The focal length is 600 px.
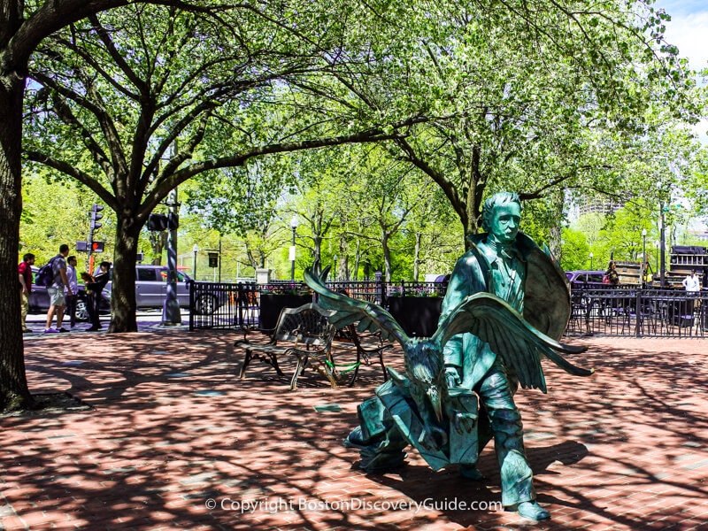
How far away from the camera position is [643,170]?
17969 mm

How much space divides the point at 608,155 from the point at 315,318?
33.8 feet

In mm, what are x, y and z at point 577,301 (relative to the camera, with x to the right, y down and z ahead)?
(6454, 1035, 17453)

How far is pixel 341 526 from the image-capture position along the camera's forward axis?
11.7 feet

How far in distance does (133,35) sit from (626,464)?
13302mm

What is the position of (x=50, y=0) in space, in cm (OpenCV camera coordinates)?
(-333, -291, 664)

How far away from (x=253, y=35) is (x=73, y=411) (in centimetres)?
885

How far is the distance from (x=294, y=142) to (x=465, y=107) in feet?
12.6

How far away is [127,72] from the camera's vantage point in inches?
530

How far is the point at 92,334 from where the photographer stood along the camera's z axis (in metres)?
14.3

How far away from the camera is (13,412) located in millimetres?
6273

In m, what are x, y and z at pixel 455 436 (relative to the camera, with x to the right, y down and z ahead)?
(0.61, 1.03, 3.62)

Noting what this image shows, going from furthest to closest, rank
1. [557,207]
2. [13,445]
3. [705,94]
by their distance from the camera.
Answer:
[557,207] → [705,94] → [13,445]

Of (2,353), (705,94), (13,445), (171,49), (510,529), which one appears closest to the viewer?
(510,529)

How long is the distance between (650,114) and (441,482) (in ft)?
50.2

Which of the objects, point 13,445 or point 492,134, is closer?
point 13,445

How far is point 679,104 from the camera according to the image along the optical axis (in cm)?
843

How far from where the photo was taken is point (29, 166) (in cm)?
1555

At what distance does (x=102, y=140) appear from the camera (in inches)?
727

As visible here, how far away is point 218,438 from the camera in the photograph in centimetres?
550

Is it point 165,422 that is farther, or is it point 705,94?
point 705,94

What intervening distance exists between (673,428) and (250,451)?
4230mm

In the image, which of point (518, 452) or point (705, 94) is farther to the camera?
point (705, 94)
